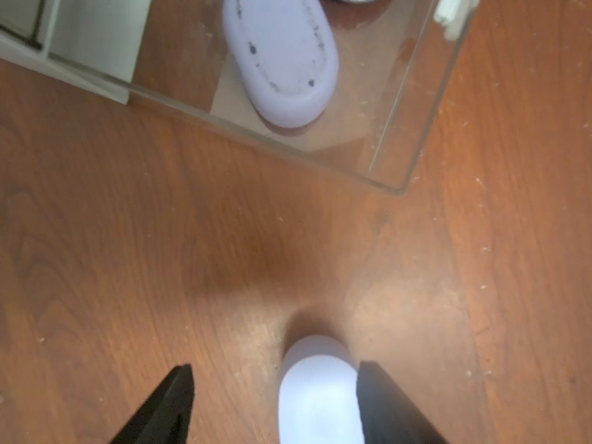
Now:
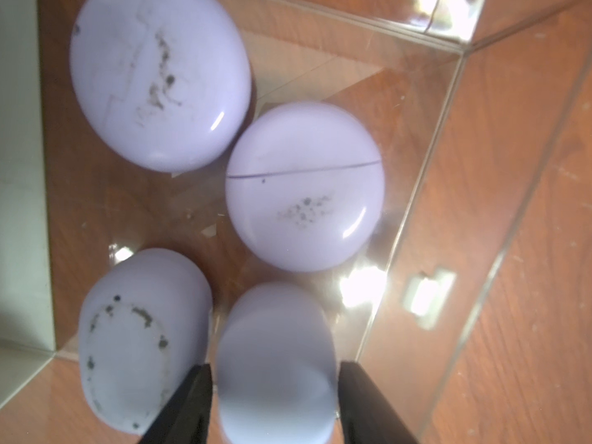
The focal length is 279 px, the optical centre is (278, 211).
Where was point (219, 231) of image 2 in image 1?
hidden
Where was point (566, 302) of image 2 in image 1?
[573, 119]
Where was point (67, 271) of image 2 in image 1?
[156, 24]
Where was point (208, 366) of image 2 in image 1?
moved
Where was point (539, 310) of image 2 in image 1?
[550, 124]
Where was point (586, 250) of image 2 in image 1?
[590, 72]
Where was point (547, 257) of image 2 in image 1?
[558, 73]
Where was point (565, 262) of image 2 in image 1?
[572, 81]
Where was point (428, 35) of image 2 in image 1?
out of view
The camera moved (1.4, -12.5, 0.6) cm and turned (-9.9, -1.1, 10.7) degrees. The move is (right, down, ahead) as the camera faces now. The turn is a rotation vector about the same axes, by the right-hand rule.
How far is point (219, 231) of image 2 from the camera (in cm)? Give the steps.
Match in image 1: hidden, so can't triangulate
Depth by eye ~ 11.4 cm
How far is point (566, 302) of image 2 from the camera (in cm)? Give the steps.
Match in image 1: (573, 119)
Lens distortion: small, but non-square pixels can throw off triangulation
Depth by eye ~ 11.4 cm
